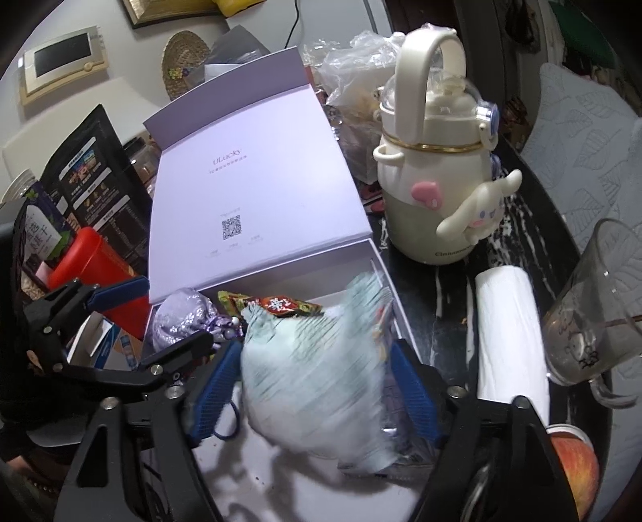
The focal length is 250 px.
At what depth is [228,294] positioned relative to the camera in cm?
18.1

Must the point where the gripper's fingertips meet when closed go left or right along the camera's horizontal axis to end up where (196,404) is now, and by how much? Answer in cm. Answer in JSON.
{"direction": "left", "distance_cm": 4.1}

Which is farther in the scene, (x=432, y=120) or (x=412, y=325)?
(x=412, y=325)

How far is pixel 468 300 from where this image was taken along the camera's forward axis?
0.18m

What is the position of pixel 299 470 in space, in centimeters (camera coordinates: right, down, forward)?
(-1.2, 14.3, 13.8)

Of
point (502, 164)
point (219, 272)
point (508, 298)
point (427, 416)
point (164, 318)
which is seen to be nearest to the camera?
point (427, 416)

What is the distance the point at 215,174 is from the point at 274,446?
0.839 feet

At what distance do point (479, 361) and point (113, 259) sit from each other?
15.09 inches

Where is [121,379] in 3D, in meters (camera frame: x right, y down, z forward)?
(-0.092, 0.050, 0.082)

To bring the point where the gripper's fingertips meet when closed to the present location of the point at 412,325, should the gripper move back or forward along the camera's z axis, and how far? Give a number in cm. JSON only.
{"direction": "forward", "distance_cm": 6.0}

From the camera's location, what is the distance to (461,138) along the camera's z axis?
0.12m

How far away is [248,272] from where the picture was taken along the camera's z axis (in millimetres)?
195

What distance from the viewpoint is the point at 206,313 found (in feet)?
0.57

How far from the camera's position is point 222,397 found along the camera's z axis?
0.08 metres

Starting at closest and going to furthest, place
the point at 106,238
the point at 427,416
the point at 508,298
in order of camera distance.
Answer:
the point at 427,416 → the point at 508,298 → the point at 106,238

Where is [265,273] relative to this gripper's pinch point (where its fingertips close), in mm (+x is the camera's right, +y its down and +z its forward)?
(-42, -37, 66)

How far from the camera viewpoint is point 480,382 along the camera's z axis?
0.434 ft

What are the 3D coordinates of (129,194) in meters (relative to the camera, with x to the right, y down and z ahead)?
(-0.245, -0.104, 0.245)

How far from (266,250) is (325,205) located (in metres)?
0.06

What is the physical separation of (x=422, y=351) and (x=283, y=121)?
258 millimetres

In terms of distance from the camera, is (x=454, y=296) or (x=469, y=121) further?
(x=454, y=296)

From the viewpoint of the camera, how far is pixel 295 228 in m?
0.19

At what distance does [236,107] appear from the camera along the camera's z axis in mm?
248

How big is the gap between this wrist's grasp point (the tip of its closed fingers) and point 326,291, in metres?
0.09

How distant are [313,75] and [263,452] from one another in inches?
15.58

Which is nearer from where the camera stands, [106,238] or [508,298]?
[508,298]

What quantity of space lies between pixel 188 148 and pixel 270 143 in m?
0.12
